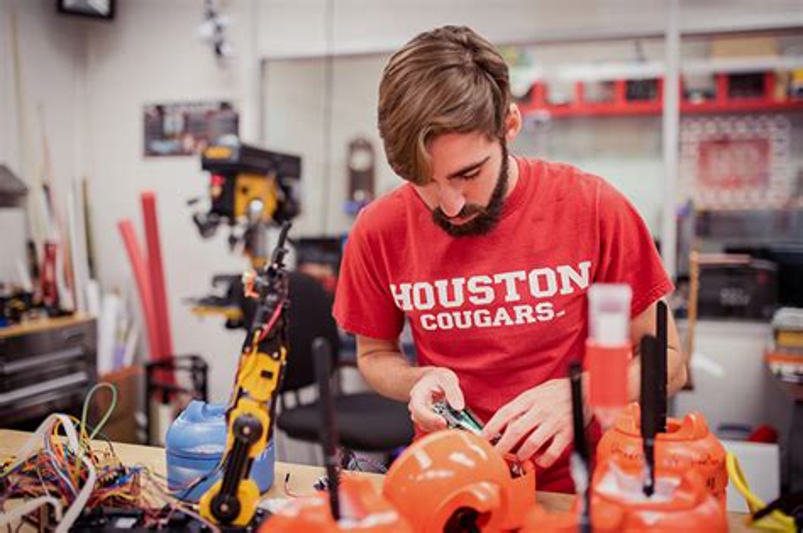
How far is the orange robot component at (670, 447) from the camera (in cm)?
79.5
